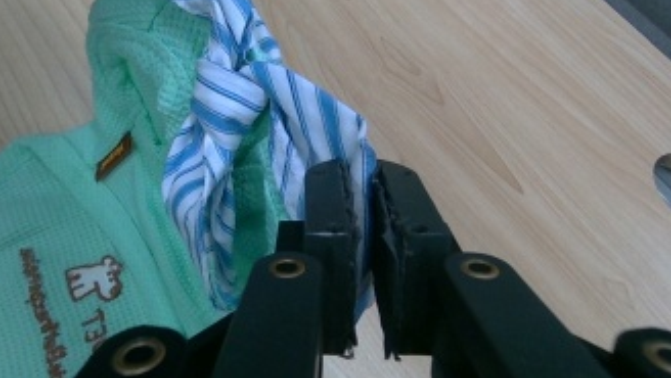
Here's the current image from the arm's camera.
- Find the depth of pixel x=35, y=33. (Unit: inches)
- 9.7 inches
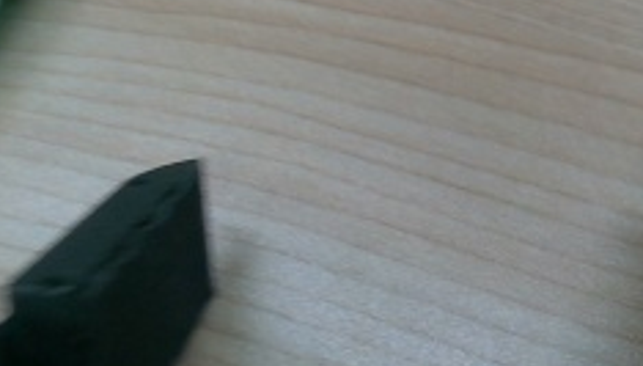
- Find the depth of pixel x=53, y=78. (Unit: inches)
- 5.0 inches
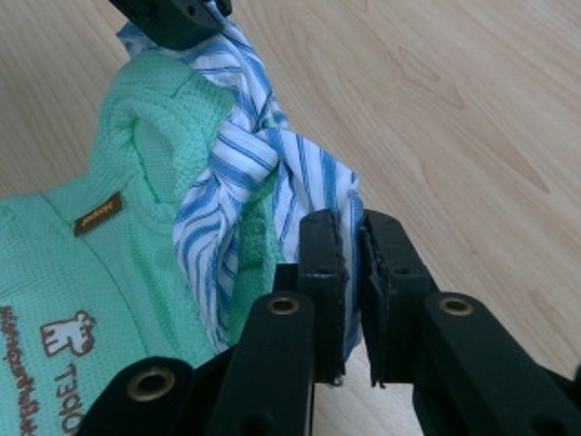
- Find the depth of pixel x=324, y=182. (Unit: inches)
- 3.5 inches
